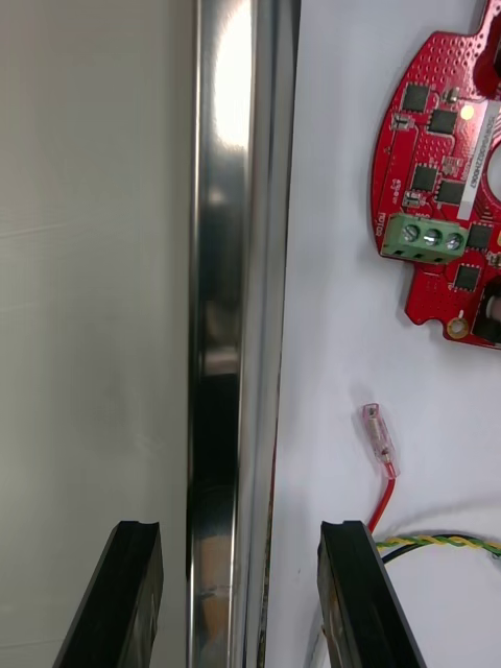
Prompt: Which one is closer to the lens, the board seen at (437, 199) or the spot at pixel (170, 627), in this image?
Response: The board seen at (437, 199).

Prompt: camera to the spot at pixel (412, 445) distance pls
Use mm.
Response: 124mm.

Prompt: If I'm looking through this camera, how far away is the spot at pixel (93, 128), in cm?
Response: 9.9cm.

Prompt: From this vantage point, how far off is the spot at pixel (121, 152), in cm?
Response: 10.0cm.

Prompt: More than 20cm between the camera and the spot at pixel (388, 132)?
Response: Nope.

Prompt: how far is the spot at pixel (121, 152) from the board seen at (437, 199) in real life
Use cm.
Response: 7.9cm.

